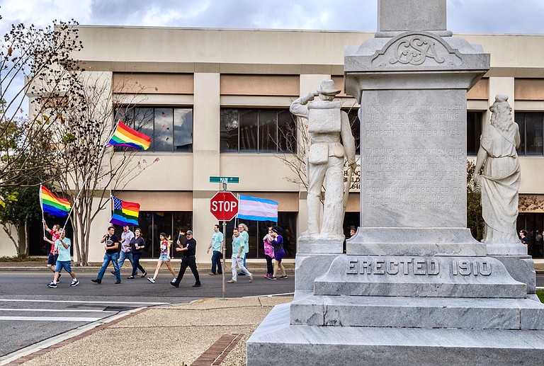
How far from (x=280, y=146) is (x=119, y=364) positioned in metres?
25.9

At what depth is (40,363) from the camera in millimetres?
8219

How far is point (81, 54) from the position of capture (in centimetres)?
3316

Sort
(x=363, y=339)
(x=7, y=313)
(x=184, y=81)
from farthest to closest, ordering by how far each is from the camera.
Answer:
(x=184, y=81), (x=7, y=313), (x=363, y=339)

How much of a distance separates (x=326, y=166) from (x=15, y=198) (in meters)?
11.8

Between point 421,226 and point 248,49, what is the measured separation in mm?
26166

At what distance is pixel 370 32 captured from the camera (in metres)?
34.2

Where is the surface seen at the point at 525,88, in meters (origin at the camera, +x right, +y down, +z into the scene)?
(12.61, -4.68, 33.88)

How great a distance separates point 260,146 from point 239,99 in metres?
2.52

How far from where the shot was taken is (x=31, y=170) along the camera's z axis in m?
18.3

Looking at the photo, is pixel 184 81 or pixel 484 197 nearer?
pixel 484 197

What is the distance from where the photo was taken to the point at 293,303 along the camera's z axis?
7109 mm

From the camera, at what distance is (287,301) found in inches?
599

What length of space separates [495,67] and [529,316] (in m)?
28.5

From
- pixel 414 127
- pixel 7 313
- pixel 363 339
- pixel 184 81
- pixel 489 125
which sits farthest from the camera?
pixel 184 81

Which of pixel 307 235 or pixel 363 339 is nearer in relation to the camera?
pixel 363 339

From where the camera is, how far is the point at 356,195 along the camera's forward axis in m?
33.1

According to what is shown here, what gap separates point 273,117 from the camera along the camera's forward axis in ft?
111

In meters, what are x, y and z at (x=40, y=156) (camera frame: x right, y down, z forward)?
(-9.02, -1.02, 26.61)

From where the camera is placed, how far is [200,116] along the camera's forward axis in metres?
33.0

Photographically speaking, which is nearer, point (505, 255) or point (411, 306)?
point (411, 306)

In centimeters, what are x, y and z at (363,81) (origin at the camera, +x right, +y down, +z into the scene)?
(110, -121, 817)

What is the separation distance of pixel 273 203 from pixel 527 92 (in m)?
14.7
